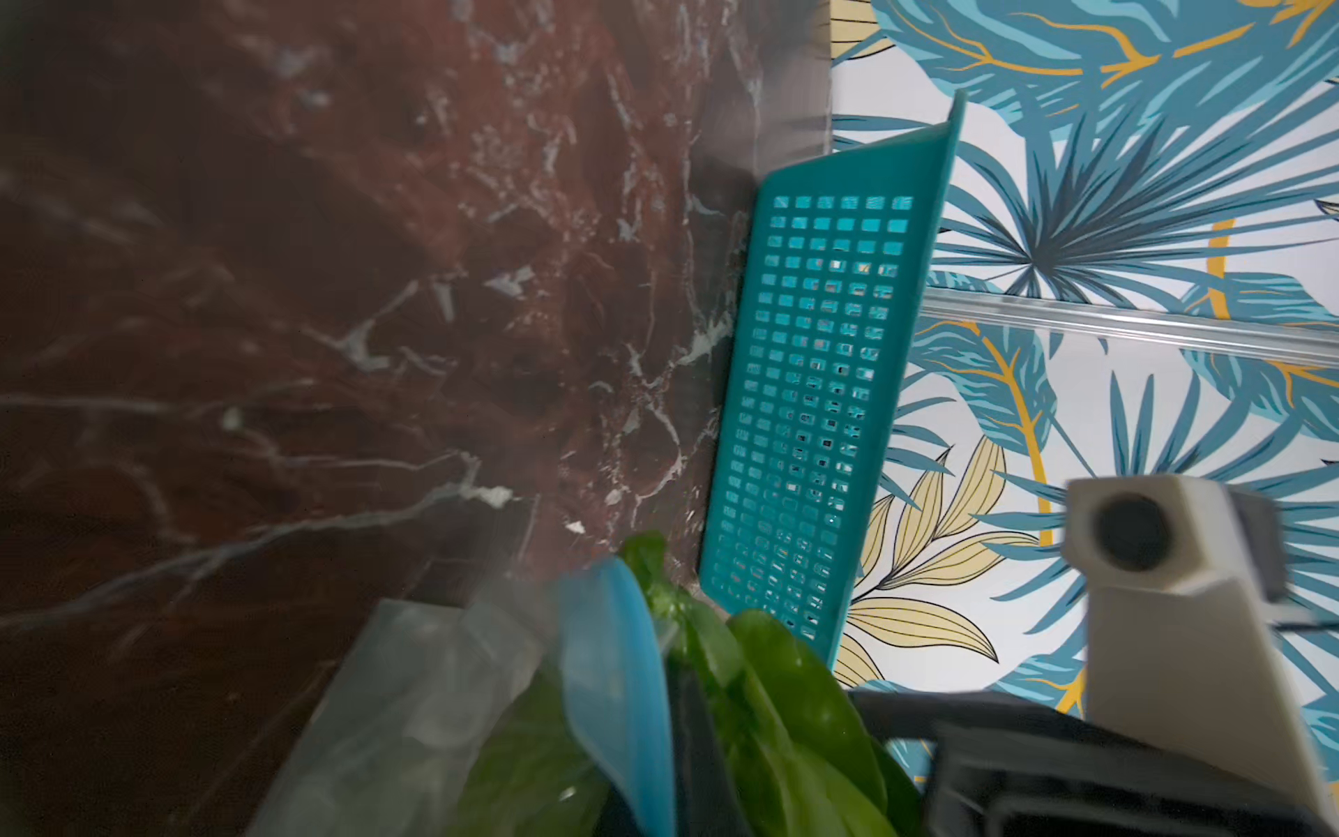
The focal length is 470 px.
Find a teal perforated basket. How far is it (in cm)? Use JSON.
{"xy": [848, 210], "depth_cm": 25.7}
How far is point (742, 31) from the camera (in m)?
0.230
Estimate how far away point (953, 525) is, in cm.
72.8
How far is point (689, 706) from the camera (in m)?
0.080
